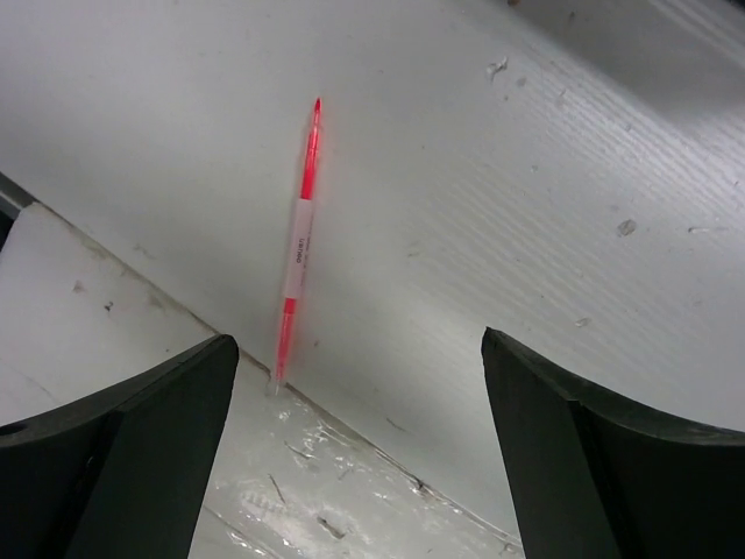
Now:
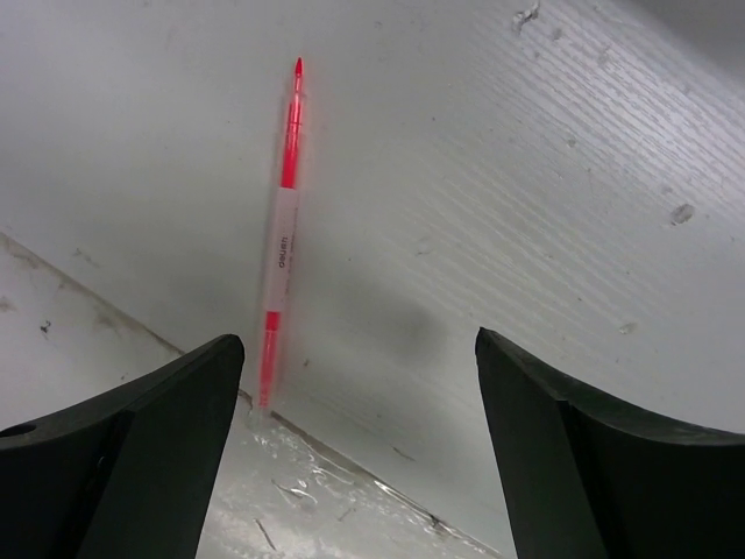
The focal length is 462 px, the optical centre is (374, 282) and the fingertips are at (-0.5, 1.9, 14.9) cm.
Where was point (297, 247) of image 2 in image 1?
[311, 247]
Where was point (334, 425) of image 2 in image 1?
[338, 397]
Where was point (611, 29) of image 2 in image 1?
[566, 79]
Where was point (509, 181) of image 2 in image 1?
[484, 197]
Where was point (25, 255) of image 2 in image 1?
[96, 248]
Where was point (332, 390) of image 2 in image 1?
[336, 367]
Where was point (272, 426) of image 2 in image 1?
[286, 396]
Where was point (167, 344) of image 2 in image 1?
[204, 324]
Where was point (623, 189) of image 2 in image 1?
[577, 206]
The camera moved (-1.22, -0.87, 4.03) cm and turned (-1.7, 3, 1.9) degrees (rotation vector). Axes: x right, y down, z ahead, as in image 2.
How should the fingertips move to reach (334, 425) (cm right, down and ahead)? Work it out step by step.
Match in image 1: (338, 397)
Lens distortion: small
Without the rotation = (338, 397) rotated by (1.7, -3, -1.9) degrees = (317, 385)
Parallax in y = 385 - 425 = -40 px
Pixels from centre = 385 - 282 = 103 px
Depth = (focal length * move down - pixels from centre * move ahead) / parallax = (462 * (-0.87) - 103 * 4.03) / (-40) = (-401.94 - 415.09) / (-40) = -817.03 / (-40) = 20.4 cm
Right of the camera = (x - centre x) * depth / focal length = (334 - 374) * 20.4 / 462 = -1.8 cm
Down from the camera = (y - centre y) * depth / focal length = (425 - 282) * 20.4 / 462 = 6.3 cm
Offset = (right, down, depth) - fingertips = (-1.8, 6.3, 20.4) - (-0.5, 1.9, 14.9) = (-1.3, 4.4, 5.5) cm
If I closed now, would that point be between the fingertips? no
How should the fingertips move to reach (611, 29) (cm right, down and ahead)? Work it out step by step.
Match in image 1: (566, 79)
Lens distortion: small
Without the rotation = (566, 79) rotated by (1.7, -3, -1.9) degrees = (534, 61)
Parallax in x = 534 - 611 = -77 px
Pixels from centre = 534 - 374 = 160 px
Depth = (focal length * move right - pixels from centre * move ahead) / parallax = (462 * (-1.22) - 160 * 4.03) / (-77) = (-563.64 - 644.8) / (-77) = -1208.44 / (-77) = 15.7 cm
Right of the camera: about 8.2 cm
Down from the camera: about -8.7 cm
Offset = (right, down, depth) - fingertips = (8.2, -8.7, 15.7) - (-0.5, 1.9, 14.9) = (8.7, -10.6, 0.8) cm
If I closed now, would that point be between the fingertips? no
